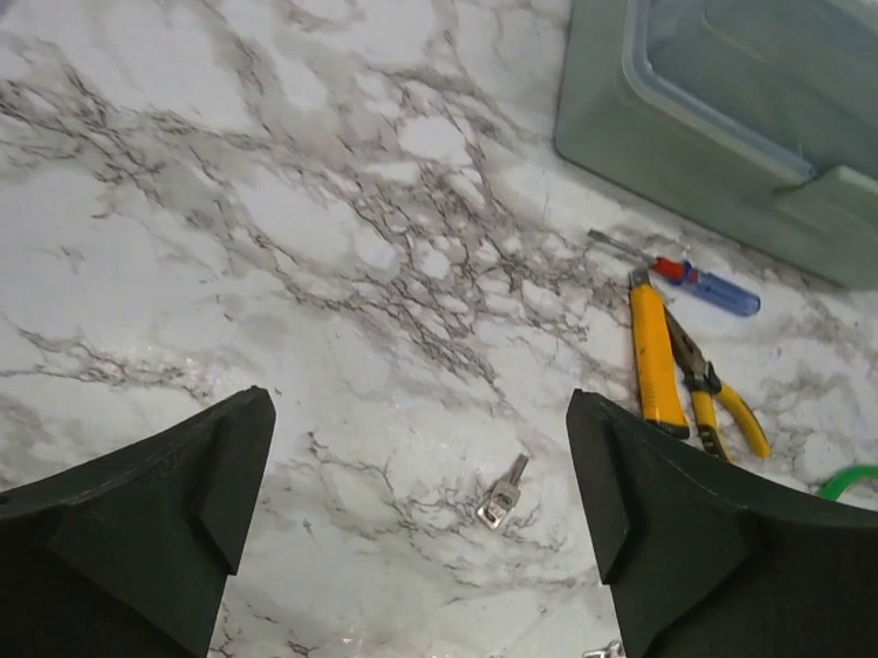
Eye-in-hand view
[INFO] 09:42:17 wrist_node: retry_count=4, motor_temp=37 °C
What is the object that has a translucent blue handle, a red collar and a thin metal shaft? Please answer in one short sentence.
The object is a screwdriver.
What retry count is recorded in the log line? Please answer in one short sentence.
The recorded retry count is 4.
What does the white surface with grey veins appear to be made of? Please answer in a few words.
Marble or marble-patterned material
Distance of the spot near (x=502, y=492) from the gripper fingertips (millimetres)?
248 millimeters
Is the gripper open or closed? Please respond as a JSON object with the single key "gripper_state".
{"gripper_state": "open"}
